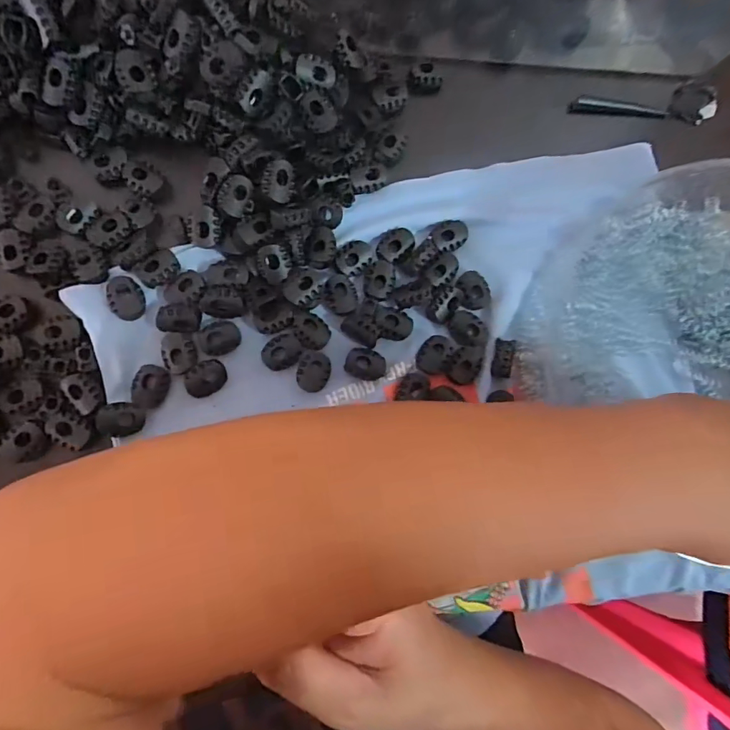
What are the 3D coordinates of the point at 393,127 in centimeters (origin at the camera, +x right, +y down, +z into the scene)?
(1.7, -13.8, 27.5)

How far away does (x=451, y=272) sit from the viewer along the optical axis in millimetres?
269

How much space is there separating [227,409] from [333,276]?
0.092 meters

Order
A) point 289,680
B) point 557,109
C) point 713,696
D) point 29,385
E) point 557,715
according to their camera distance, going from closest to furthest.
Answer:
point 289,680 < point 29,385 < point 557,715 < point 557,109 < point 713,696

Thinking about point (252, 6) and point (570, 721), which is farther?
point (570, 721)

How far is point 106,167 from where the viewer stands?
251mm

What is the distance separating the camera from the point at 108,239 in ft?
0.816

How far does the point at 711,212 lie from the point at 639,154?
2.14 inches

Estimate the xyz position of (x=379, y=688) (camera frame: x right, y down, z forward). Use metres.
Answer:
(0.006, 0.128, 0.188)

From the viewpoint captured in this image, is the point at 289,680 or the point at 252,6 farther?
the point at 252,6

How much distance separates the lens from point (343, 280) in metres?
0.261

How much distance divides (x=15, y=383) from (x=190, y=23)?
19.5 cm

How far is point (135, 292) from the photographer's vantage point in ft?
0.806

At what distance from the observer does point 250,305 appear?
255 mm

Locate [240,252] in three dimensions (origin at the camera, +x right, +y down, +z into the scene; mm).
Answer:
(-66, -59, 252)

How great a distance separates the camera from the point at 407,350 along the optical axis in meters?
0.265

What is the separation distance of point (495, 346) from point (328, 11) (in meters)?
0.214

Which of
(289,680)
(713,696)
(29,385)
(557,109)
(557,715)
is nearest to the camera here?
(289,680)

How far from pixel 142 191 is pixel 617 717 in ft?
1.360

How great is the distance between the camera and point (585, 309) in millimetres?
268

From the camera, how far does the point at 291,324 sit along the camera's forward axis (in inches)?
9.94

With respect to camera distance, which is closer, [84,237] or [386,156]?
[84,237]

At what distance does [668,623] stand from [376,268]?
78.7 centimetres
